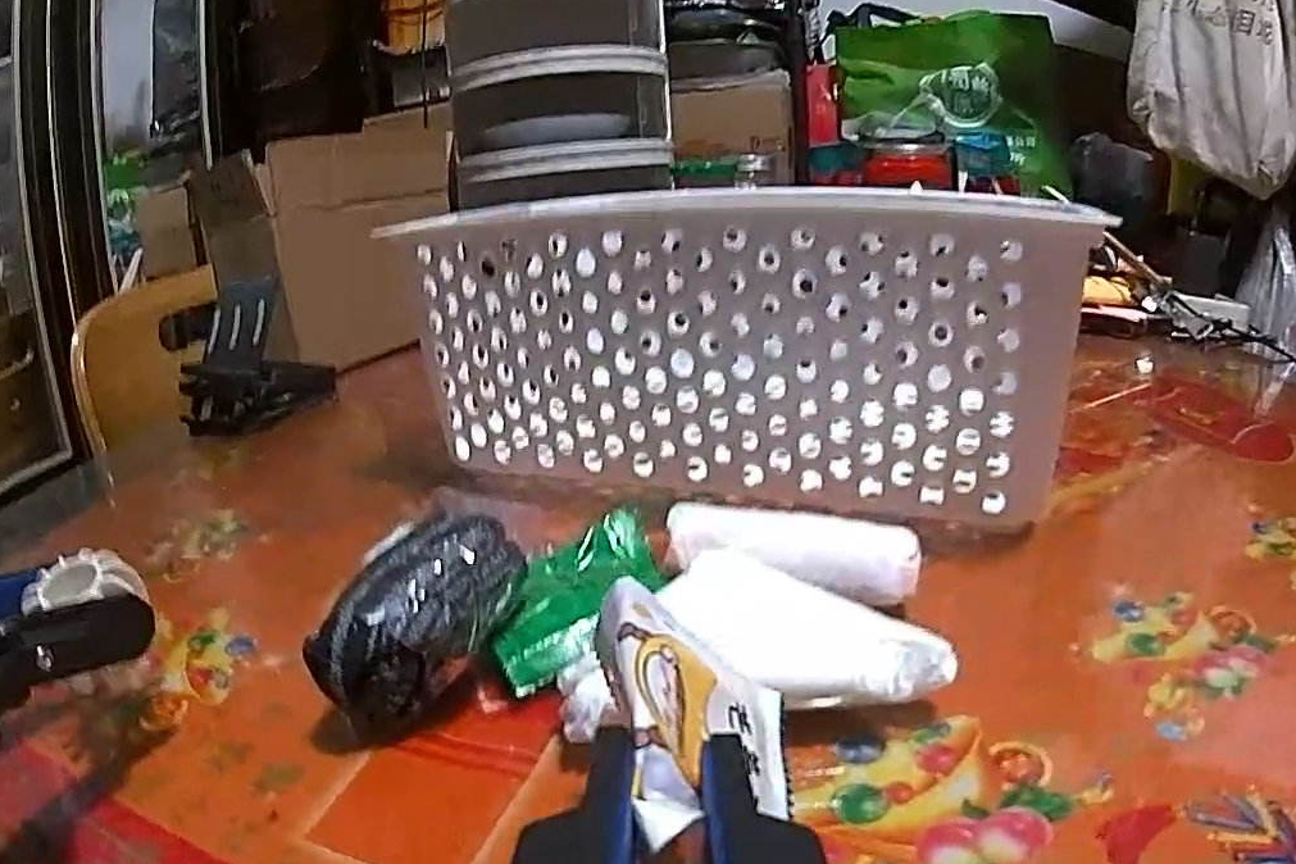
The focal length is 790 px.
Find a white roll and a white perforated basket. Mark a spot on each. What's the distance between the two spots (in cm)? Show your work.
White roll: pixel (792, 550), depth ≈ 23.5 cm
White perforated basket: pixel (747, 351), depth ≈ 27.0 cm
Gap across the image ≈ 7.0 cm
Depth gap = 27.0 - 23.5 = 3.5 cm
Straight-line distance = √(gap across the image² + depth gap²) = √(7.0² + 3.5²) = 7.8 cm
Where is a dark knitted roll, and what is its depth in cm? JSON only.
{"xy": [410, 623], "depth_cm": 19.5}
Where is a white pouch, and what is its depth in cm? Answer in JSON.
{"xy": [821, 633], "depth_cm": 19.6}
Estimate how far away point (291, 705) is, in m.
0.223
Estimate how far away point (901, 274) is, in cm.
23.8
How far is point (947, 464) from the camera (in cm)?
26.7
